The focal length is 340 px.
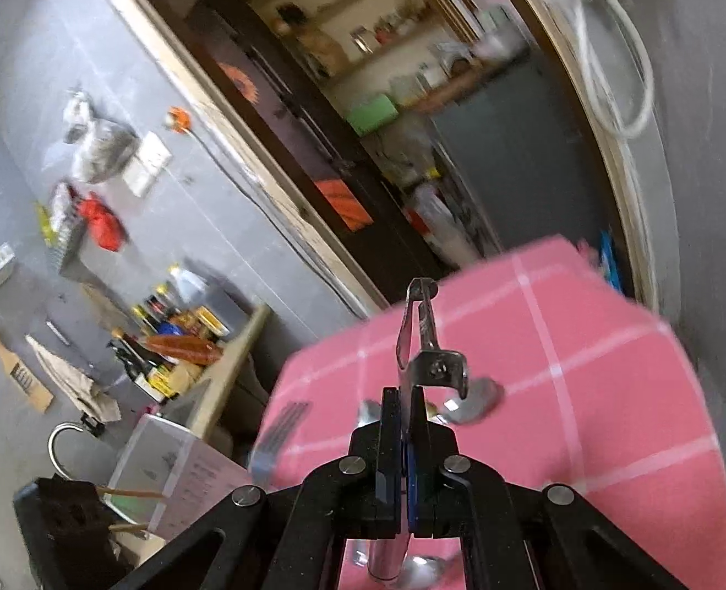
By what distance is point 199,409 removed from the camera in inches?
25.81

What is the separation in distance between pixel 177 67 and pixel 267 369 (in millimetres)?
896

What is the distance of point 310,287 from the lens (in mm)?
834

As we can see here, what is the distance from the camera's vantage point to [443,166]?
5.131 feet

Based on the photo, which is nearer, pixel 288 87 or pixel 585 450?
pixel 585 450

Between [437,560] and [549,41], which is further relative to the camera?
[549,41]

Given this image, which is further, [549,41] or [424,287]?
[549,41]

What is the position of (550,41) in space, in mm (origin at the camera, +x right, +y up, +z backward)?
(368, 538, -475)

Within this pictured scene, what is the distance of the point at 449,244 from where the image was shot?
162.9 centimetres

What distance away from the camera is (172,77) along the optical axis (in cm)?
56.3

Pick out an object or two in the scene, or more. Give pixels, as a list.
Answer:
- peeler (420,336)

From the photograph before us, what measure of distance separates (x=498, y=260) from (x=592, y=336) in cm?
16.0

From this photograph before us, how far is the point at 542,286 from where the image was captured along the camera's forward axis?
0.927 feet

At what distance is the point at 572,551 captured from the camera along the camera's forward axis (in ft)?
0.14

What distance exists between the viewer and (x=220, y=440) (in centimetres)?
71.7

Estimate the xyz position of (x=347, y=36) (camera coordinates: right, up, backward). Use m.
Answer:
(-0.127, 1.463, -1.505)

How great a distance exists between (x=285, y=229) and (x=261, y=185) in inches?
4.70

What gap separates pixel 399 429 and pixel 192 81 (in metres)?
0.81
